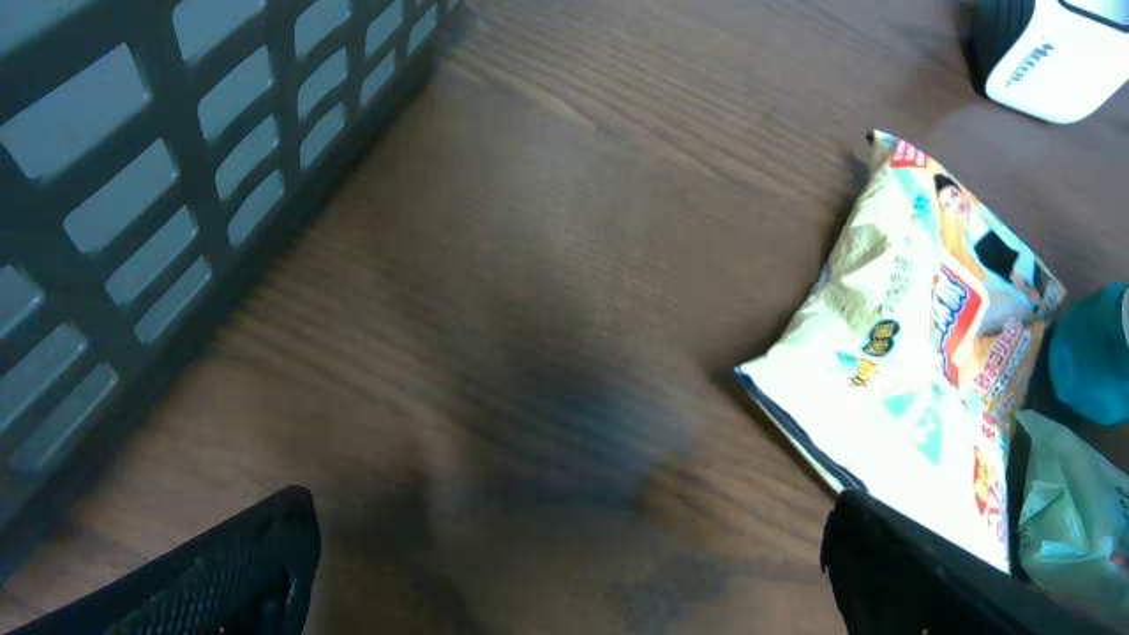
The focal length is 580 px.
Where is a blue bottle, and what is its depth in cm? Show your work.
Position in the image: (1091, 334)
Edge pixels: (1089, 297), (1089, 418)
Size in pixels = 418 − 297 = 121 px
Real size ≈ 6.3 cm
Depth = focal length × real size / size in pixels = 580 × 6.3 / 121 = 30.2 cm
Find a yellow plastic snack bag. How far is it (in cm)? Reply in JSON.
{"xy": [888, 381], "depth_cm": 20.5}
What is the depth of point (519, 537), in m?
0.187
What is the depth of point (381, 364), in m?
0.203
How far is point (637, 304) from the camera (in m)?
0.246
